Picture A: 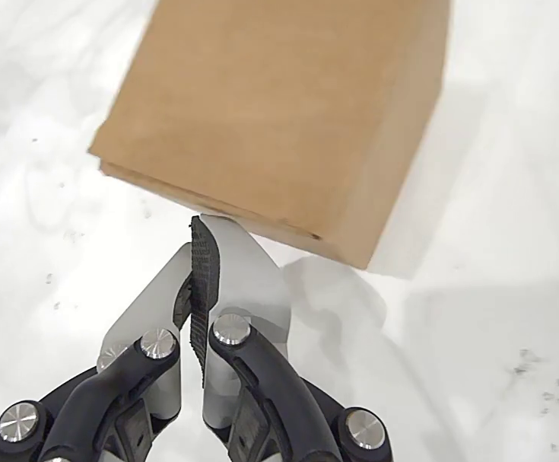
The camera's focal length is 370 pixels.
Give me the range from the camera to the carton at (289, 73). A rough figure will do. 4 in.
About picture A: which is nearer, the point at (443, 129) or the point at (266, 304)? The point at (266, 304).
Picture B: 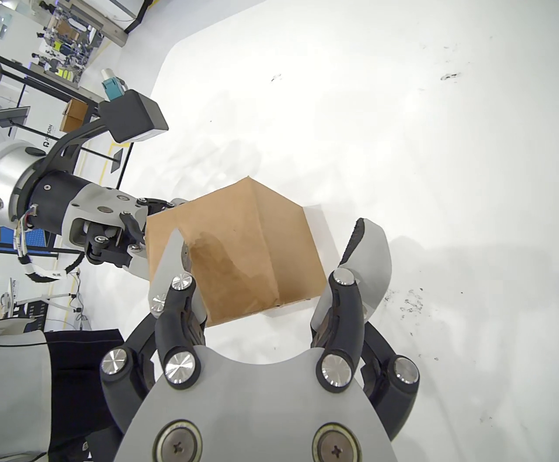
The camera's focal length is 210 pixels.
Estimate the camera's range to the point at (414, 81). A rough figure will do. 6 in.
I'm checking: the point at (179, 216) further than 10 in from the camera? No.
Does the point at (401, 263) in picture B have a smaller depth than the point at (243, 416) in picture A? No.
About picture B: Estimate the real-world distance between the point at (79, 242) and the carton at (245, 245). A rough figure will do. 6 in.
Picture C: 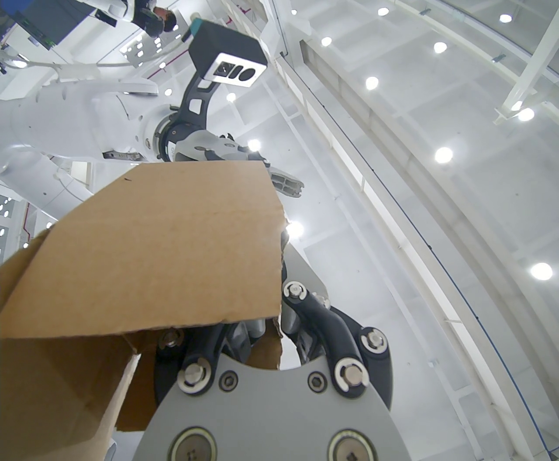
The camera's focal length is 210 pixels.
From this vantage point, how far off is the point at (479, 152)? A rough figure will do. 117 in.
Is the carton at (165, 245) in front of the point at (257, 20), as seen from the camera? Yes.
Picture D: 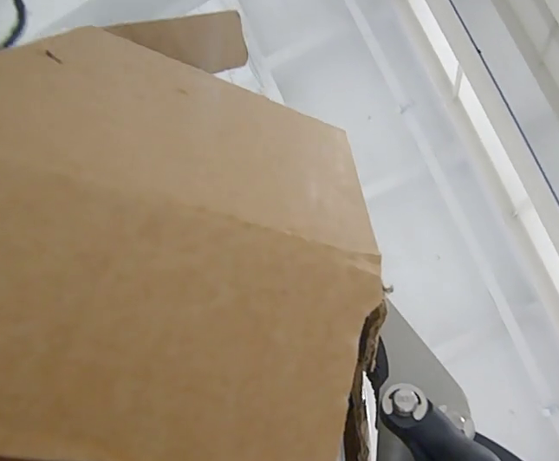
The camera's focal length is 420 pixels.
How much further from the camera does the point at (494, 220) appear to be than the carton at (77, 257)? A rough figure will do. 132 in.
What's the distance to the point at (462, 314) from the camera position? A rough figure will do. 135 in.
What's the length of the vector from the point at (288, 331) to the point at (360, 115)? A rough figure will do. 165 in.
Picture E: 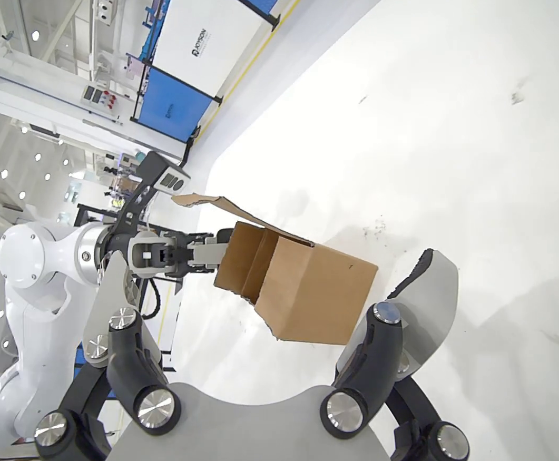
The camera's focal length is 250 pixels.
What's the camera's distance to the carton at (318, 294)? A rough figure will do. 8 in.
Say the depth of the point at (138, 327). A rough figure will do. 3 in.
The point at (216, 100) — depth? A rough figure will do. 139 in.
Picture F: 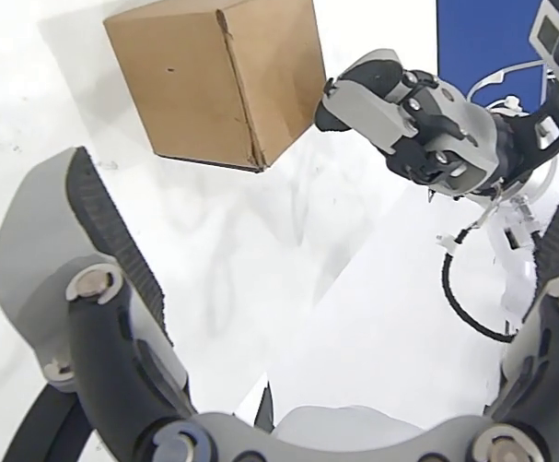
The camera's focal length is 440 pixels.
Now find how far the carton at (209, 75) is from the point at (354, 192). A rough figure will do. 13 in.
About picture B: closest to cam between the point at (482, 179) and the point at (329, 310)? The point at (329, 310).
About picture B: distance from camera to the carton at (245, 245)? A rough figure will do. 5 in.
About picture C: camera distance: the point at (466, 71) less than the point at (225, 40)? No.
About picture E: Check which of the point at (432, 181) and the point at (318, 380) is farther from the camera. The point at (318, 380).
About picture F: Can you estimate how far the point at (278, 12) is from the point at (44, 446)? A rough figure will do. 8 in.
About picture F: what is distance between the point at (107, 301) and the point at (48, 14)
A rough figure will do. 7 in.
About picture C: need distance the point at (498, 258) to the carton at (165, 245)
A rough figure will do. 154 in.
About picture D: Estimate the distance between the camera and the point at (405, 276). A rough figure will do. 144 in.
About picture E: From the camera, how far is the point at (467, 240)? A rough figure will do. 7 in.
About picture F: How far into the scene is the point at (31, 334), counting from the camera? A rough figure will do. 3 in.
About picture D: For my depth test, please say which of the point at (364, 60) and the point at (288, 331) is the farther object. The point at (364, 60).
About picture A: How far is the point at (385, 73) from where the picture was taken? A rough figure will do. 4 in.
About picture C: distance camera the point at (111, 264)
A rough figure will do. 2 in.
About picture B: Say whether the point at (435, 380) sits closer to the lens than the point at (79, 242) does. Yes.
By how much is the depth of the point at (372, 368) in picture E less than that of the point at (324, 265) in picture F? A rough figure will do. 16 in.
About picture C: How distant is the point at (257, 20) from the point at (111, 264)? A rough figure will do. 305 in.
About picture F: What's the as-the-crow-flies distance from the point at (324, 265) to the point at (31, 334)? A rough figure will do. 16 in.
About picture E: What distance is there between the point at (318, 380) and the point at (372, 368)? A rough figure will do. 9 in.
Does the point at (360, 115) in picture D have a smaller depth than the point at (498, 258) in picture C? No.
